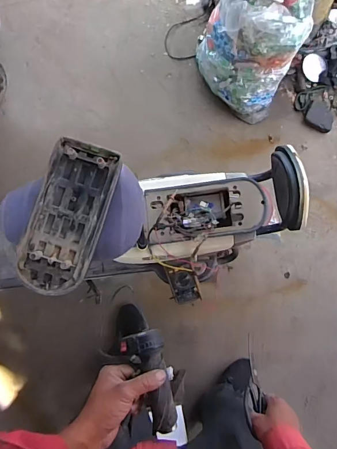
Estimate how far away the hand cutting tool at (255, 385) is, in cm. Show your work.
Edge pixels: (250, 333), (251, 427)
Physical size parallel to the image plane: about 18.8 cm
Apparent size = sqrt((251 - 250)^2 + (427 - 333)^2) = 94 px
Focal length: about 350 px
Depth = focal length * physical size / apparent size = 350 * 18.8 / 94 = 70.0 cm
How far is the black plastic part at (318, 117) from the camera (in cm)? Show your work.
Edge pixels: (319, 96), (319, 132)
Physical size parallel to the image plane: about 15.8 cm
Apparent size = 132 - 96 = 36 px
Depth = focal length * physical size / apparent size = 350 * 15.8 / 36 = 153.6 cm
